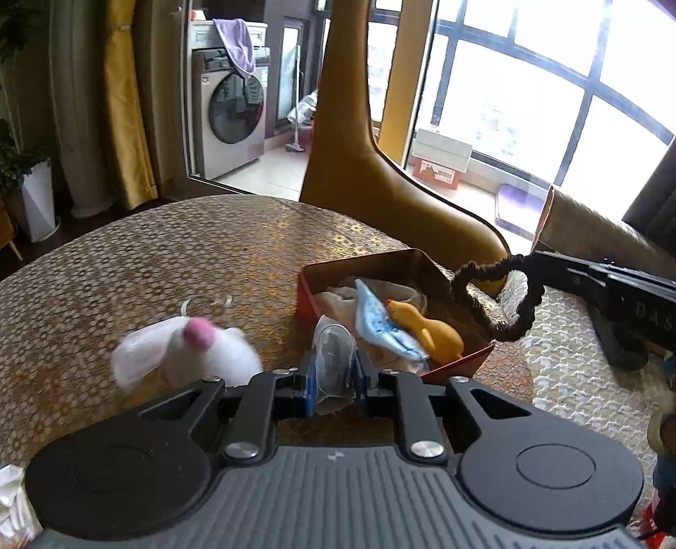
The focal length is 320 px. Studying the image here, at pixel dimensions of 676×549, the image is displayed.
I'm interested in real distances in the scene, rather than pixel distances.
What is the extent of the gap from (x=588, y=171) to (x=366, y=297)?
271.6cm

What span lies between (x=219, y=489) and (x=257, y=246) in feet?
1.619

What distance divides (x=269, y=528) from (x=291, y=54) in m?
2.735

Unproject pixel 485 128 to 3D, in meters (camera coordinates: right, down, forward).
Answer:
(1.199, -1.236, 2.112)

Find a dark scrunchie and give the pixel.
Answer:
(490, 295)

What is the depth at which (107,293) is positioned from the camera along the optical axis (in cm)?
39.5

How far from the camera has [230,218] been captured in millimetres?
571

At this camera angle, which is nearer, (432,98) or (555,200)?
(555,200)

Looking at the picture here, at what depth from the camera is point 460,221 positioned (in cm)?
77.4

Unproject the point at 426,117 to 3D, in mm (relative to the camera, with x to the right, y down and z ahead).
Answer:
(744, -1356, 2269)

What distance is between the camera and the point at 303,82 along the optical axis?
2.338 meters

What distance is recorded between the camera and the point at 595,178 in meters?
1.853

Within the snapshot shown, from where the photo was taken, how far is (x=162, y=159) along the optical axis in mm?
1422

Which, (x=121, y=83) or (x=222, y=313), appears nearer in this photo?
(x=222, y=313)

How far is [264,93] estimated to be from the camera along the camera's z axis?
1.874 meters

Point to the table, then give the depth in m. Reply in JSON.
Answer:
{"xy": [126, 261], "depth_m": 0.451}

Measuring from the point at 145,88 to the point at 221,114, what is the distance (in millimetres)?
549

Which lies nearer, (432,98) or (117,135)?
(117,135)

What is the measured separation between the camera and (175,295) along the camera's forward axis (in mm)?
414
